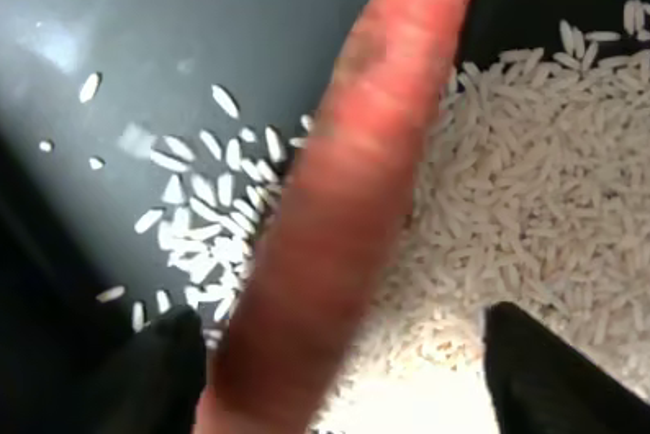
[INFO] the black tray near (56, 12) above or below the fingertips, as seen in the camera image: above
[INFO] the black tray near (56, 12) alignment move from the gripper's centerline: 5 cm left, then 5 cm up
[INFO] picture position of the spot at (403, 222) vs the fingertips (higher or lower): higher
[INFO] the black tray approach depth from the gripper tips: 3 cm
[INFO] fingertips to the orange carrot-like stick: 0 cm right, then 3 cm up, then 0 cm forward
